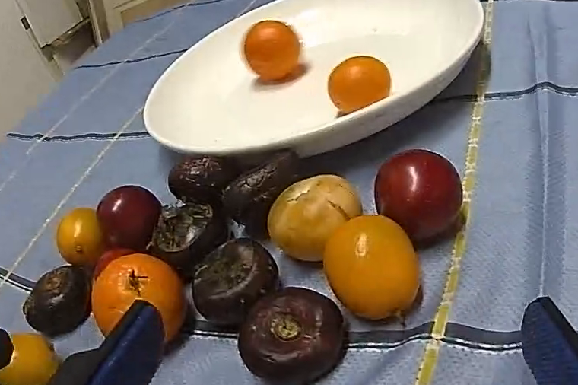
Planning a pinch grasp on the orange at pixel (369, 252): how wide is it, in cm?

Maybe 3.4 cm.

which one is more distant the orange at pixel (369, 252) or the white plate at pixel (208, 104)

The white plate is deeper.

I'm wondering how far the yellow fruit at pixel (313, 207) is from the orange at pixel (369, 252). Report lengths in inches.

Roughly 1.4 in in a straight line.

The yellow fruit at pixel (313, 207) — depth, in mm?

Maybe 196 mm.

